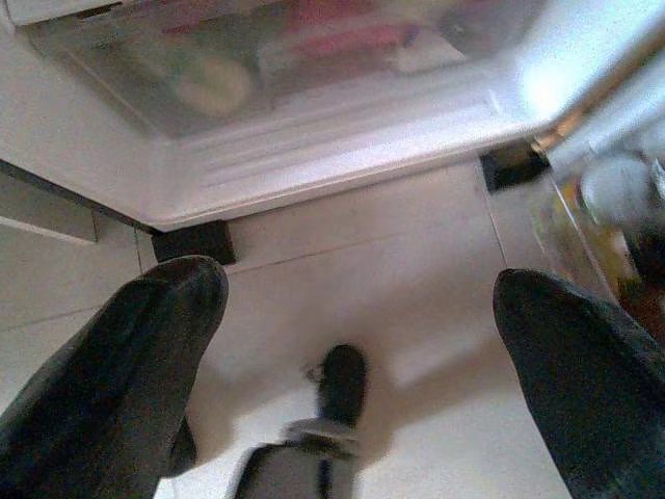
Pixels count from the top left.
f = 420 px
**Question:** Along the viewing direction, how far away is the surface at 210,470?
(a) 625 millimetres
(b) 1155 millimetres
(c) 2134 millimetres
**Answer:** a

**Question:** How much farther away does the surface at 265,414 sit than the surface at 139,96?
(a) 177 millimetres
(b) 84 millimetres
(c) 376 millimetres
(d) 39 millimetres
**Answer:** b

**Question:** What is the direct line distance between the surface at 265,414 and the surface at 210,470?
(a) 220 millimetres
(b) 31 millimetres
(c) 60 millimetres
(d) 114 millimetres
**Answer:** d

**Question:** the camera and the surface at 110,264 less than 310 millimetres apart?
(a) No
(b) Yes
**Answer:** a

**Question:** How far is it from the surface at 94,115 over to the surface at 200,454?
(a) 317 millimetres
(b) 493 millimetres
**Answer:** b

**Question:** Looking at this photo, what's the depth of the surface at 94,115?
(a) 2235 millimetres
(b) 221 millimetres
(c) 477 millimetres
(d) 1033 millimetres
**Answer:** c

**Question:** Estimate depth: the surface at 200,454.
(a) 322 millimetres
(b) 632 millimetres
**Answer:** b

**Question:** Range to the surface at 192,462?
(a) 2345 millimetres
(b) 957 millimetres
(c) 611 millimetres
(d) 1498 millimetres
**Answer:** c

